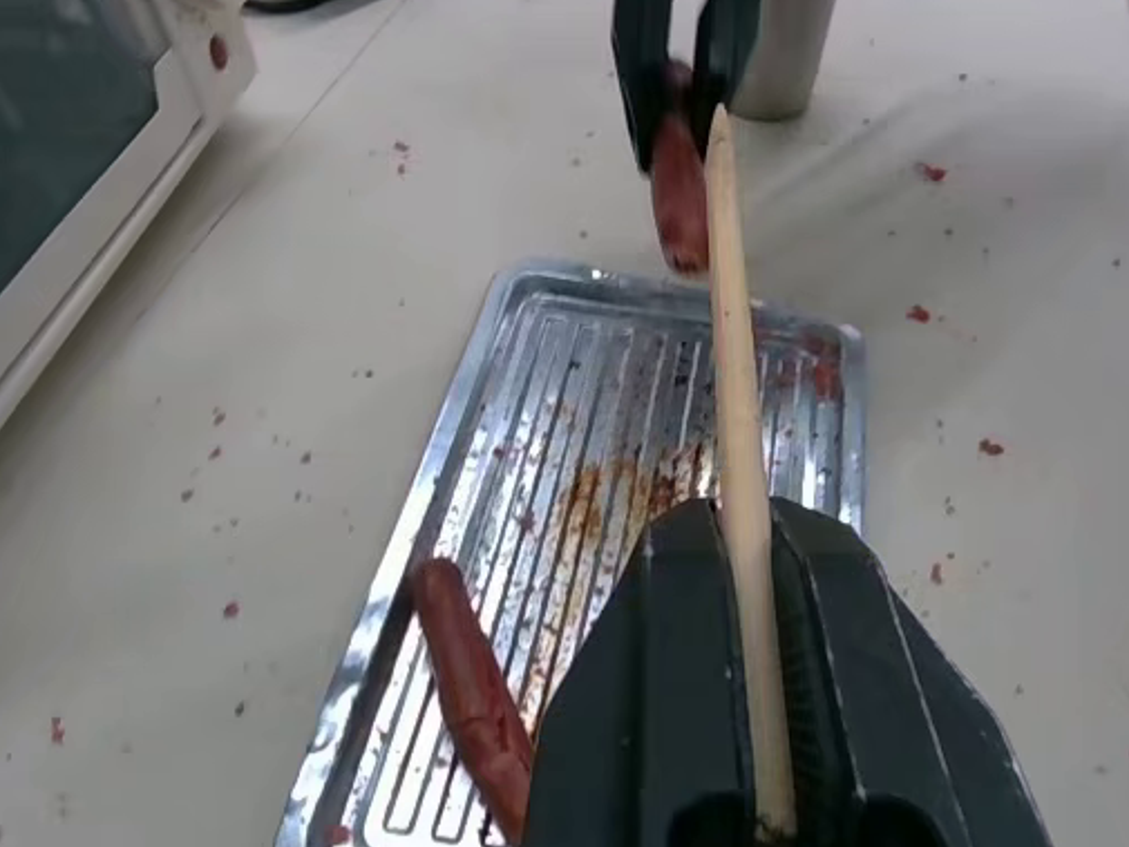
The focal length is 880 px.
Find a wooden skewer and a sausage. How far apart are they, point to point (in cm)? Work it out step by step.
Wooden skewer: pixel (745, 512), depth: about 8.8 cm
Sausage: pixel (486, 729), depth: about 21.6 cm
Gap across the image: about 8.0 cm
Depth gap = 21.6 - 8.8 = 12.8 cm
Total distance = sqrt(gap across the image^2 + depth gap^2) = sqrt(8.0^2 + 12.8^2) = 15.1 cm
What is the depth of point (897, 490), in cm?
27.7
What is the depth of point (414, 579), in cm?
24.5
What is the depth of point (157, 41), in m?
0.308
